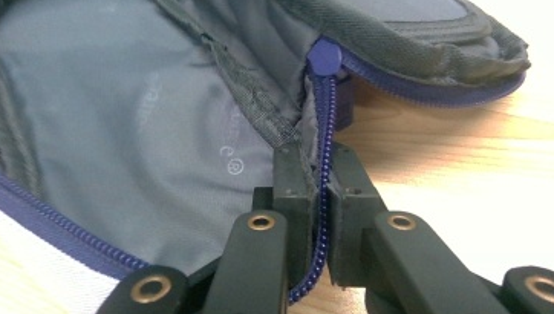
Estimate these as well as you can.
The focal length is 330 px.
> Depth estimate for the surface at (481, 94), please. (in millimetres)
~97 millimetres.
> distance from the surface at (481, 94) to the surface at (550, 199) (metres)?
~0.054 metres.
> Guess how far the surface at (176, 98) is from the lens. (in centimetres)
~13.7 centimetres.
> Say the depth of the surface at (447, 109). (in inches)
~5.5 inches.
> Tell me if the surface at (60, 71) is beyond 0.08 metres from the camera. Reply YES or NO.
YES.
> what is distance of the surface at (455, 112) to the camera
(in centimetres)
~13.8 centimetres.
